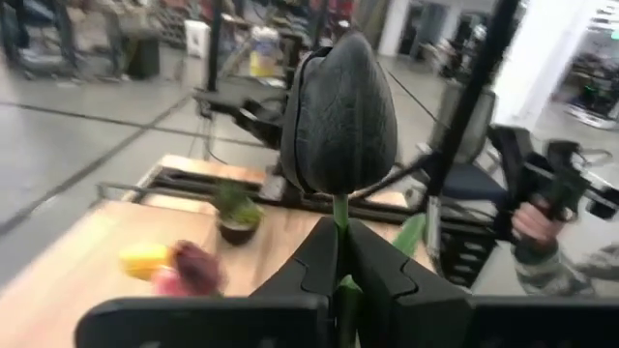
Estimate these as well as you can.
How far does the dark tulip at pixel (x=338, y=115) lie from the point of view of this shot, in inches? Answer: 3.3 in.
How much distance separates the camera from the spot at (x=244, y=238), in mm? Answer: 666 mm.
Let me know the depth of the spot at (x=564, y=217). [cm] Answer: 61.7 cm.
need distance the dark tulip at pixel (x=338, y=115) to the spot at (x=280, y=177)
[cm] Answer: 73.8 cm.
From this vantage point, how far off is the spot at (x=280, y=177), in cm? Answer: 81.6 cm.
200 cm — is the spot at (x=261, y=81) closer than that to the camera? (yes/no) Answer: Yes.
